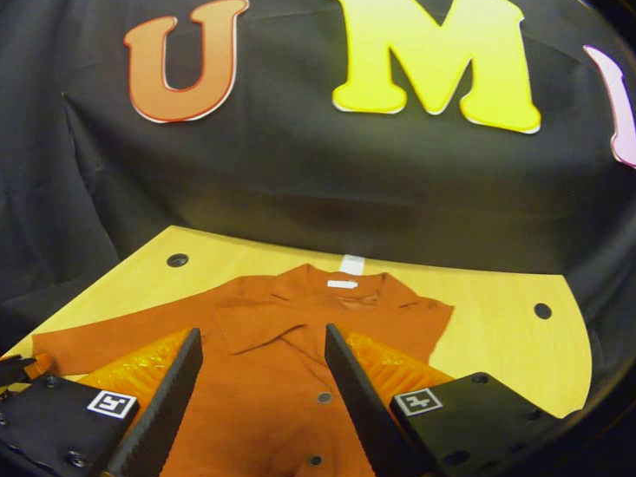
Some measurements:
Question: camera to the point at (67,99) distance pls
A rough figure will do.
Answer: 39 centimeters

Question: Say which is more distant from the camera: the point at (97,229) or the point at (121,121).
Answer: the point at (97,229)

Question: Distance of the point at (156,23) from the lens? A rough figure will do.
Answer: 32 centimeters

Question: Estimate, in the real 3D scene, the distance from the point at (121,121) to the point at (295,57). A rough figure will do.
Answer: 42 centimeters

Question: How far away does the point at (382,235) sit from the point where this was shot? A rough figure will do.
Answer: 57 centimeters

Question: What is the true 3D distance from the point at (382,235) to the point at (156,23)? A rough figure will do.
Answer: 70 centimeters

